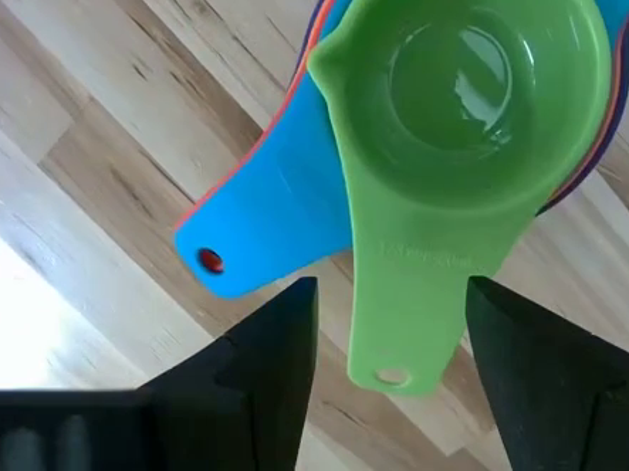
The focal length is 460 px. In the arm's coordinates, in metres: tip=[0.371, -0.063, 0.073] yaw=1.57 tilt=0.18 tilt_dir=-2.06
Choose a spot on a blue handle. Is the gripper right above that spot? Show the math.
Blue handle: pixel (260, 230)
Going straight down, the gripper lands at: (403, 275)
Error right in the image ≈ -0.040 m
Error up in the image ≈ 0.011 m
Image right, in the arm's axes = (cos(yaw), sin(yaw)) = (cos(1.57), sin(1.57)) = (0.001, 1.000)
Image up, in the arm's axes = (-sin(yaw), cos(yaw)) = (-1.000, 0.001)
Move = error right × image right + error up × image up = -0.040 × (0.001, 1.000) + 0.011 × (-1.000, 0.001) = (-0.011, -0.040) m
Target = tip + move = (0.371, -0.063) + (-0.011, -0.040) = (0.360, -0.103) m
Distance to move = √((-0.011)² + (-0.040)²) = 0.041 m
Lined up (within 0.02 m)? 0.041 ≥ 0.02, so no
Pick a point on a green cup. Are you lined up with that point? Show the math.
Green cup: pixel (476, 81)
Going straight down, the gripper lands at: (403, 275)
Error right in the image ≈ 0.017 m
Error up in the image ≈ 0.051 m
Image right, in the arm's axes = (cos(yaw), sin(yaw)) = (cos(1.57), sin(1.57)) = (0.001, 1.000)
Image up, in the arm's axes = (-sin(yaw), cos(yaw)) = (-1.000, 0.001)
Move = error right × image right + error up × image up = 0.017 × (0.001, 1.000) + 0.051 × (-1.000, 0.001) = (-0.051, 0.017) m
Target = tip + move = (0.371, -0.063) + (-0.051, 0.017) = (0.320, -0.046) m
Distance to move = √((-0.051)² + 0.017²) = 0.054 m
Lined up (within 0.02 m)? 0.054 ≥ 0.02, so no
